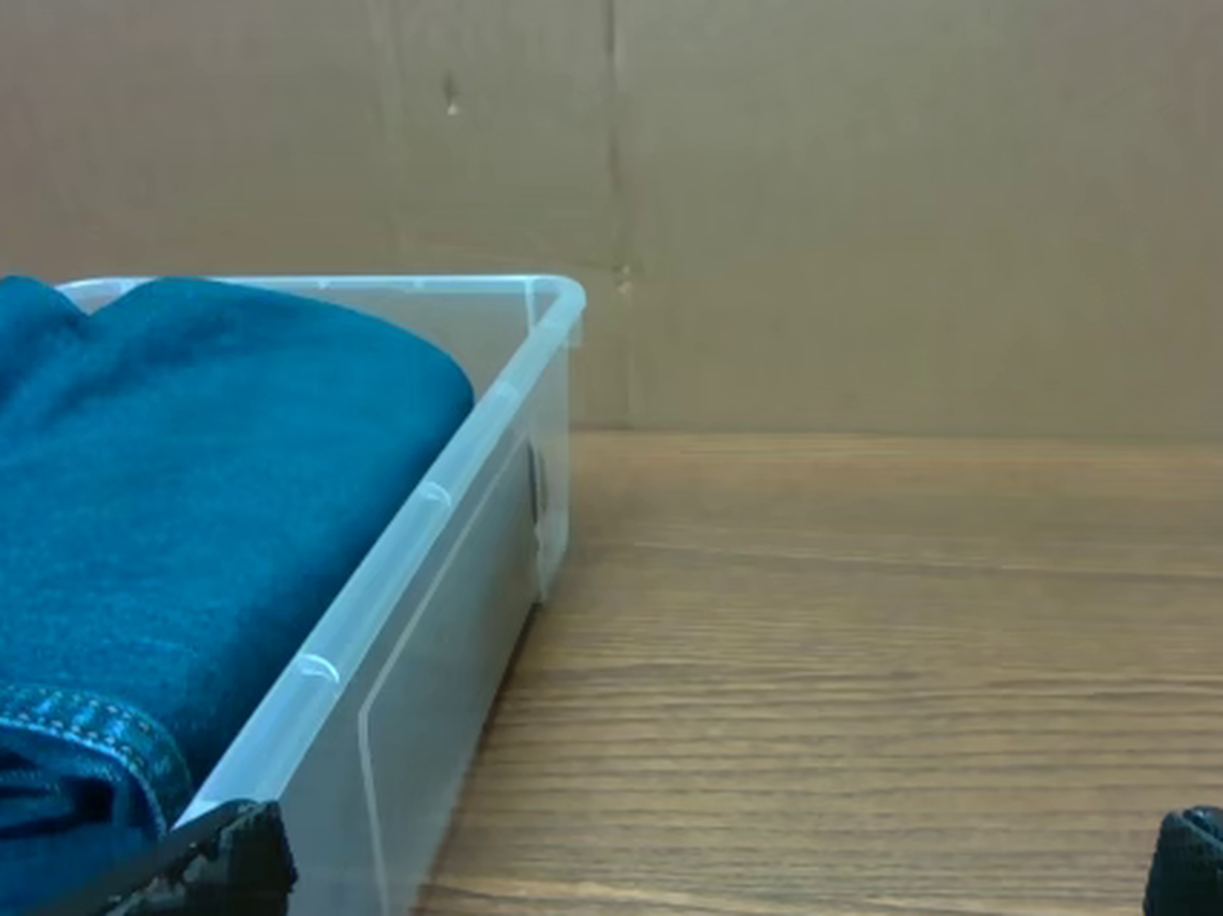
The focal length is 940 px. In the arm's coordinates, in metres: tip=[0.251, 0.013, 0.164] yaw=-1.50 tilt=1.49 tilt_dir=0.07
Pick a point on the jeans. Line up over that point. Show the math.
Jeans: at (67, 472)
Where the gripper would land: below the picture
Error right in the picture: about -0.215 m
Error up in the picture: about 0.204 m
Picture right, in the arm's axes = (cos(yaw), sin(yaw)) = (cos(-1.50), sin(-1.50)) = (0.071, -0.997)
Picture up, in the arm's axes = (-sin(yaw), cos(yaw)) = (0.997, 0.071)
Move = error right * picture right + error up * picture up = -0.215 * (0.071, -0.997) + 0.204 * (0.997, 0.071) = (0.188, 0.229) m
Target = tip + move = (0.251, 0.013) + (0.188, 0.229) = (0.439, 0.242) m
Length of the move = sqrt(0.188^2 + 0.229^2) = 0.296 m
Lined up before moving (within 0.02 m)? 0.296 >= 0.02, so no
